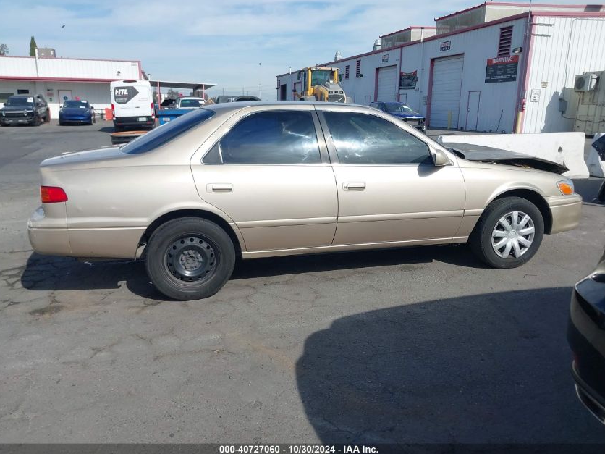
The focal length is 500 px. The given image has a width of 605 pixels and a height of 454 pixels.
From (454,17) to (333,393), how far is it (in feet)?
123

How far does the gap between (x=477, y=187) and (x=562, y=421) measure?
2557 millimetres

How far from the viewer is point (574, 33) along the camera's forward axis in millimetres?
21804

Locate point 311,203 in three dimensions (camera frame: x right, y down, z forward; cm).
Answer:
(8, -21, 445)

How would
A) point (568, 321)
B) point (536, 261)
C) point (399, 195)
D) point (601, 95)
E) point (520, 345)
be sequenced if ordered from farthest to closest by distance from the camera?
point (601, 95)
point (536, 261)
point (399, 195)
point (520, 345)
point (568, 321)

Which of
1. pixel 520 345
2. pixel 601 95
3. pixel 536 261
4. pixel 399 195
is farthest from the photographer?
pixel 601 95

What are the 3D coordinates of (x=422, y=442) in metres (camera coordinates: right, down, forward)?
(0.64, 1.15, 2.64)

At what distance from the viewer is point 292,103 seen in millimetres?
4683

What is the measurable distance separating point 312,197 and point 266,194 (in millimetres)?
417

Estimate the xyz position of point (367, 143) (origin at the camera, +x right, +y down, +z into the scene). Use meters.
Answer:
(0.62, -0.79, 4.70)

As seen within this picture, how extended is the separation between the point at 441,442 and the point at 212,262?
247cm

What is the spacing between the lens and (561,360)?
343 centimetres

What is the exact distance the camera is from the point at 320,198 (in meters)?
4.46

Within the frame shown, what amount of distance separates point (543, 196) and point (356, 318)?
255 cm

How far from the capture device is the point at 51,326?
394cm

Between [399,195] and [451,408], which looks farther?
[399,195]

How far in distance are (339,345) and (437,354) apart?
69 centimetres

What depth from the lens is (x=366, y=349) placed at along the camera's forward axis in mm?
3569

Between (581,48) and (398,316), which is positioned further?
(581,48)

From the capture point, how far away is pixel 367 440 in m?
2.65

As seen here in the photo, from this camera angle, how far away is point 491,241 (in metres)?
5.03

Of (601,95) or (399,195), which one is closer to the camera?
(399,195)

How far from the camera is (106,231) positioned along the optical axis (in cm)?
412
